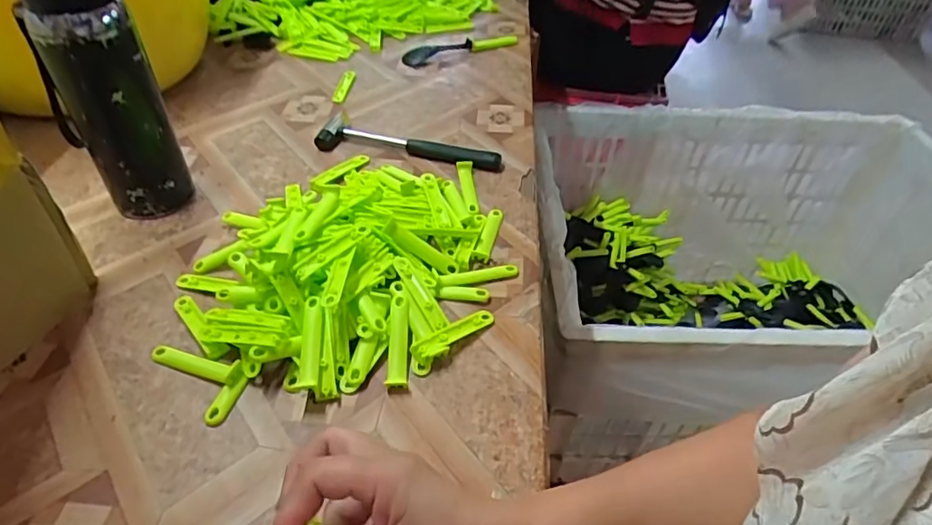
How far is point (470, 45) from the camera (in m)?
0.791
